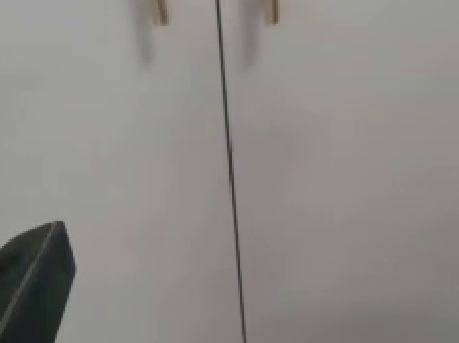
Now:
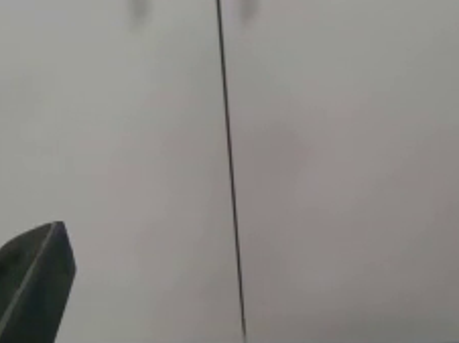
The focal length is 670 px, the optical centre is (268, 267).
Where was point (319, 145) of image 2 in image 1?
[318, 177]
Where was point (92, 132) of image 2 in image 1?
[100, 166]
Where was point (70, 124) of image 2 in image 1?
[79, 159]
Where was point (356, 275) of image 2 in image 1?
[353, 297]
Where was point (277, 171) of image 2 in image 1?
[277, 202]
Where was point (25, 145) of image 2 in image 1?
[36, 177]
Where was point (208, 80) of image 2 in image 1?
[211, 118]
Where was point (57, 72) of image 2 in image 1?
[68, 111]
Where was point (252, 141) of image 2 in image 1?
[254, 174]
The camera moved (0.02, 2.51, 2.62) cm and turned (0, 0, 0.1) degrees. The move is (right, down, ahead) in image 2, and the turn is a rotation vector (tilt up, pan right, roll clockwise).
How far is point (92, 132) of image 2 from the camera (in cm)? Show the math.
Match in image 1: (100, 166)
Lens distortion: small
Corrected for the turn = (100, 166) rotated by (0, 0, -0.1) degrees = (100, 166)
Parallax in y = 166 - 132 = 34 px
Pixels from centre = 166 - 267 = -101 px
Depth = (focal length * move down - pixels from centre * move ahead) / parallax = (670 * 2.51 - (-101) * 2.62) / 34 = (1681.7 - (-264.62)) / 34 = 1946.32 / 34 = 57.2 cm
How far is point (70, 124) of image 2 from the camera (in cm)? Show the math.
Match in image 1: (79, 159)
Lens distortion: small
Corrected for the turn = (79, 159) rotated by (0, 0, -0.1) degrees = (79, 159)
Parallax in y = 159 - 124 = 35 px
Pixels from centre = 159 - 267 = -108 px
Depth = (focal length * move down - pixels from centre * move ahead) / parallax = (670 * 2.51 - (-108) * 2.62) / 35 = (1681.7 - (-282.96)) / 35 = 1964.66 / 35 = 56.1 cm
